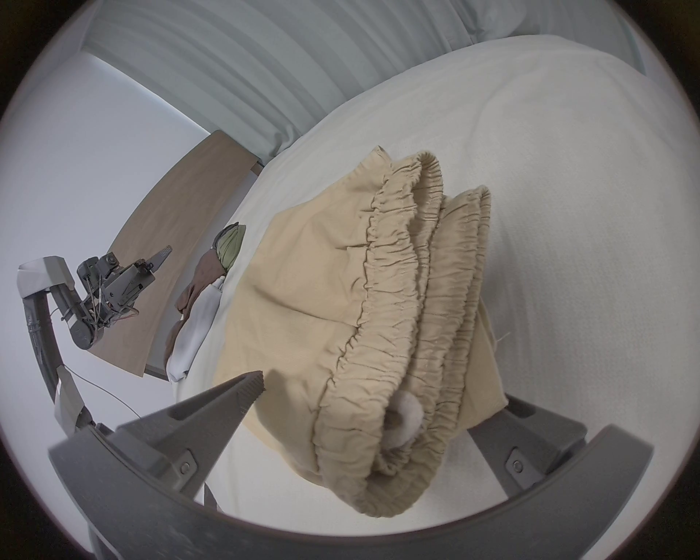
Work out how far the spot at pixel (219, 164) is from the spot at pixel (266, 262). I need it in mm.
about 1264 millimeters
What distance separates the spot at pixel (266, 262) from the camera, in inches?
about 8.1 inches
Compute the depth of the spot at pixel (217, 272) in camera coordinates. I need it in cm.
about 43.9 centimeters
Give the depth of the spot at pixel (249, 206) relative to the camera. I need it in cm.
about 69.2 centimeters
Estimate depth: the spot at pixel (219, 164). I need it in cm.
about 94.2 centimeters
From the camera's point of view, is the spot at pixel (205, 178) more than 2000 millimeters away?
no
